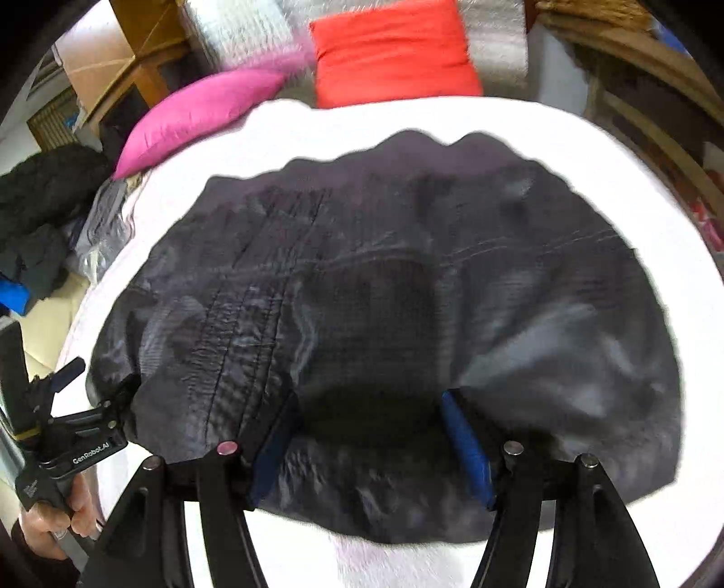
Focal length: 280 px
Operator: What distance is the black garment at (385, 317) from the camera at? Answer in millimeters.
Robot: Approximately 121 mm.
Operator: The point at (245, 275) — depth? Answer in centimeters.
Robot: Approximately 15.1 cm.
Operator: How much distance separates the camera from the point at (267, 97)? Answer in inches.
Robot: Approximately 19.0 in.
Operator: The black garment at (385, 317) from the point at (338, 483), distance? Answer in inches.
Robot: Approximately 2.9 in.
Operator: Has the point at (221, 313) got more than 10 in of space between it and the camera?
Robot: No.
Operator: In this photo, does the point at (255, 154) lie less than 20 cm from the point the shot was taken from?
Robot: No.
